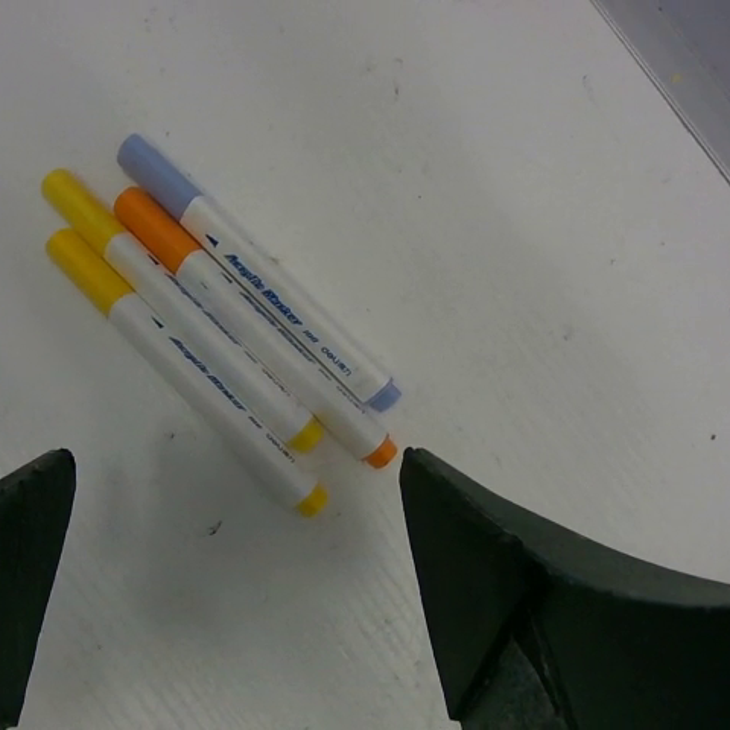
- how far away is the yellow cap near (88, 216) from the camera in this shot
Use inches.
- 7.6 in
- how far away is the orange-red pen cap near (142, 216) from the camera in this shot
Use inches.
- 7.6 in
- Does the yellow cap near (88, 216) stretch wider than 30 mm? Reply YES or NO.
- NO
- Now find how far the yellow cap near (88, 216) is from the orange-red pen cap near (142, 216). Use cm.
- 1.7 cm
